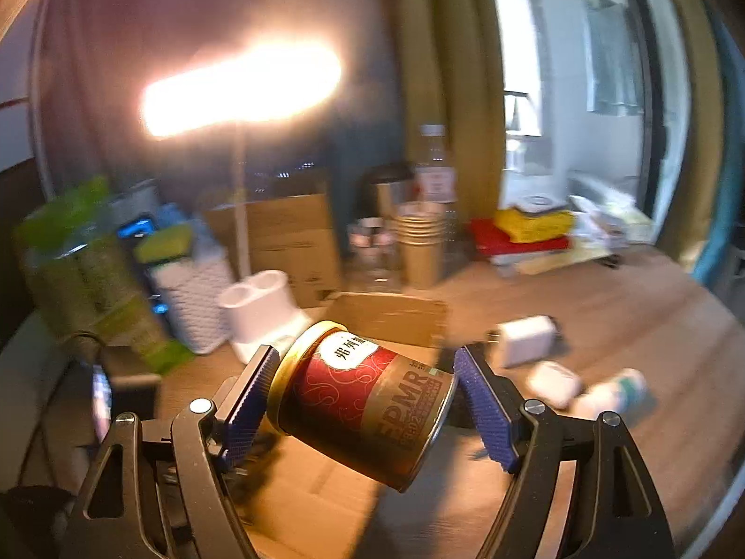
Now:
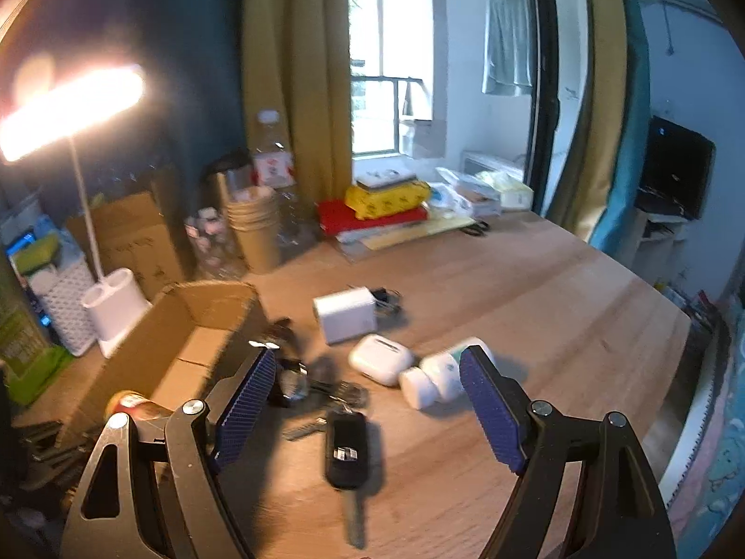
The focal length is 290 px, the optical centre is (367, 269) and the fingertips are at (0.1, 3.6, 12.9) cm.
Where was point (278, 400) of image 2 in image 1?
[463, 421]
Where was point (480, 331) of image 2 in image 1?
[627, 362]
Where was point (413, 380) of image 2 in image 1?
[590, 405]
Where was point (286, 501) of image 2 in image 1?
[466, 517]
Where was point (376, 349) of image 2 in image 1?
[551, 375]
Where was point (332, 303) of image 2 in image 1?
[518, 329]
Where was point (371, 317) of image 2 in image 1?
[548, 344]
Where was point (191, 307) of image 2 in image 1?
[354, 317]
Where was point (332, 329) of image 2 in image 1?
[513, 353]
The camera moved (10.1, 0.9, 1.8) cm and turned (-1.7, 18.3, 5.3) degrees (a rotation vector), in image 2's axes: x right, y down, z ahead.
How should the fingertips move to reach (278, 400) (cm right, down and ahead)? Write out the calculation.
Same point in image 1: (463, 421)
Lens distortion: too large to triangulate
Estimated depth ≈ 22.2 cm
Right of the camera ≈ -7.6 cm
Down from the camera ≈ 11.2 cm
From the fingertips = (right, down, depth) - fingertips = (-7.6, 11.2, 22.2) - (0.1, 3.6, 12.9) = (-7.7, 7.6, 9.3) cm
Between the fingers? no
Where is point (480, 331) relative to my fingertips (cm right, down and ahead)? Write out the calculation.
Same point in image 1: (627, 362)
Lens distortion: too large to triangulate
Estimated depth ≈ 29.9 cm
Right of the camera ≈ 12.6 cm
Down from the camera ≈ 6.9 cm
From the fingertips = (right, down, depth) - fingertips = (12.6, 6.9, 29.9) - (0.1, 3.6, 12.9) = (12.5, 3.3, 17.0) cm
Between the fingers? no
